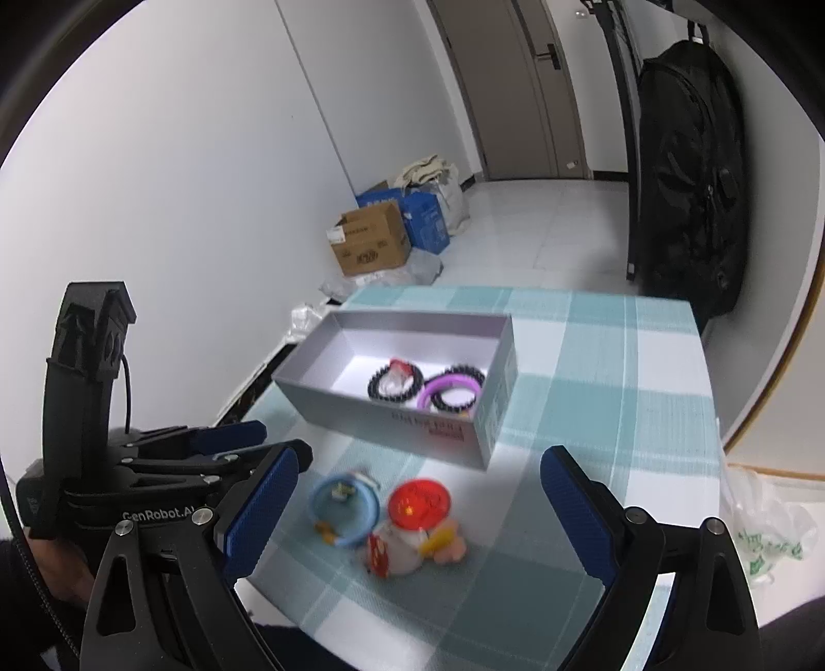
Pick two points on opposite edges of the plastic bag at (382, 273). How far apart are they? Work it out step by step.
Real size ≈ 49.5 cm
Edges: (321, 286), (441, 262)
Size in pixels = √((441 - 321)² + (286 - 262)²) = 122 px
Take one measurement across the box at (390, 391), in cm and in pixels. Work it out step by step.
Real size ≈ 11.2 cm
Edges: (379, 443), (409, 312)
Size in pixels = √((409 - 379)² + (443 - 312)²) = 134 px
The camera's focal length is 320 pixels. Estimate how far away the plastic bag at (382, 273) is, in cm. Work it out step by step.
Depth = focal length · real size / size in pixels = 320 · 49.5 / 122 = 129.8 cm
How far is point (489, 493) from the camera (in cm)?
19.3
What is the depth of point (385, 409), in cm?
19.6
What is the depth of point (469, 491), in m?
0.198
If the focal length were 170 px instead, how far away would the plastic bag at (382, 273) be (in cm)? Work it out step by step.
Depth = focal length · real size / size in pixels = 170 · 49.5 / 122 = 69.0 cm
